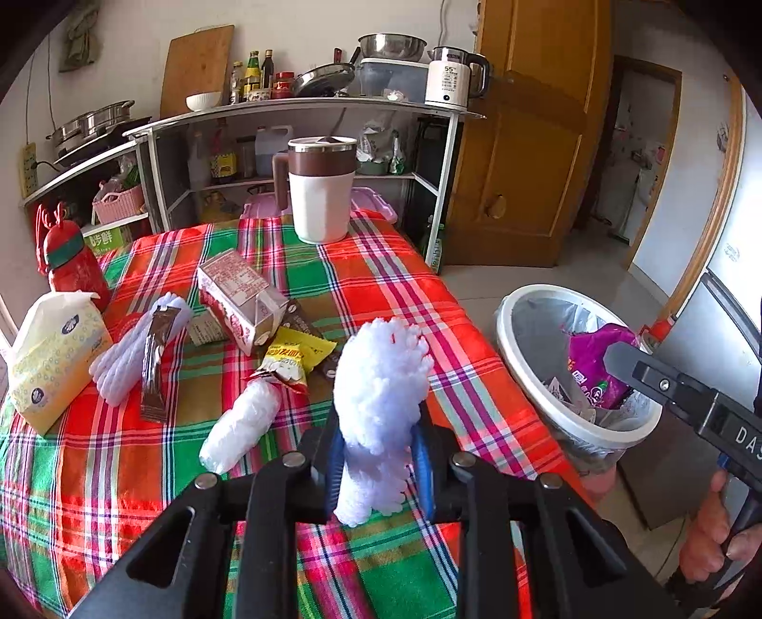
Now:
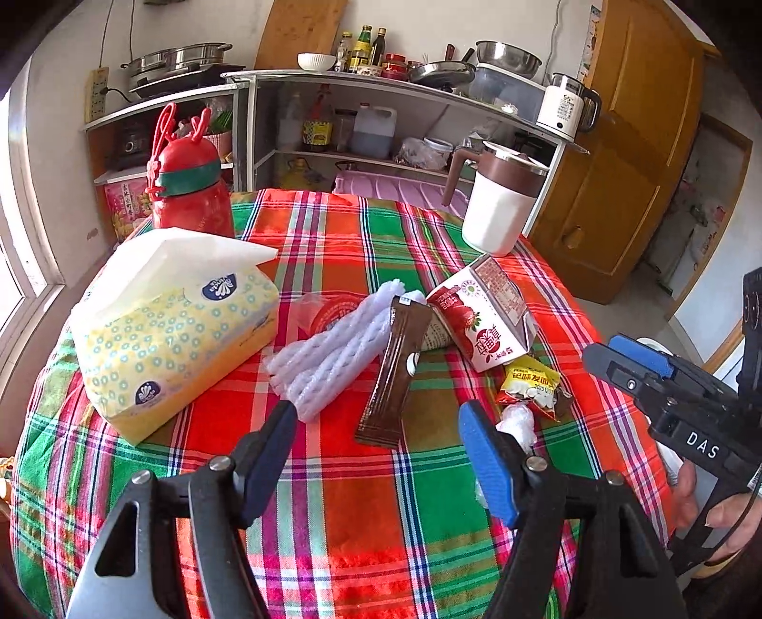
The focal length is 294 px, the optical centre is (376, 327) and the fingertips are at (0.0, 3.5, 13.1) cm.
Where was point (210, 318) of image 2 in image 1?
[62, 346]
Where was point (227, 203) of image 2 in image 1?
[96, 262]
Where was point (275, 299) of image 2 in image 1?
[101, 327]
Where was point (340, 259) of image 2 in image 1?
[174, 285]
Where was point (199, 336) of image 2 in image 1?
[57, 358]
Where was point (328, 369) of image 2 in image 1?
[115, 367]
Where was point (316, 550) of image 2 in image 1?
[113, 495]
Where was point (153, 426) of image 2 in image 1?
[50, 421]
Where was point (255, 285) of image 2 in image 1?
[90, 320]
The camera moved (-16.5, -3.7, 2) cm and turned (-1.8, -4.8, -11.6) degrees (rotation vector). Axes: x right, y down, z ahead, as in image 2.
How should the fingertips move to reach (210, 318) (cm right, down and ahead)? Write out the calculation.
Match in image 1: (62, 346)
Lens distortion: too large to triangulate
Depth: about 14.3 cm
Right of the camera: about -9.2 cm
Down from the camera: about -0.5 cm
Offset = (right, down, depth) - fingertips = (-9.2, -0.5, 14.3) - (0.0, 3.5, 13.1) = (-9.2, -4.0, 1.2) cm
Would closing now pinch that exact spot? no
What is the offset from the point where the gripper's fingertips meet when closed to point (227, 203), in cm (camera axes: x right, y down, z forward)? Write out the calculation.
Match in image 1: (96, 262)
Lens distortion: too large to triangulate
Depth: about 22.8 cm
Right of the camera: about -13.7 cm
Down from the camera: about -11.5 cm
Offset = (right, down, depth) - fingertips = (-13.7, -11.5, 22.8) - (0.0, 3.5, 13.1) = (-13.7, -15.0, 9.7) cm
Would closing now pinch that exact spot? no
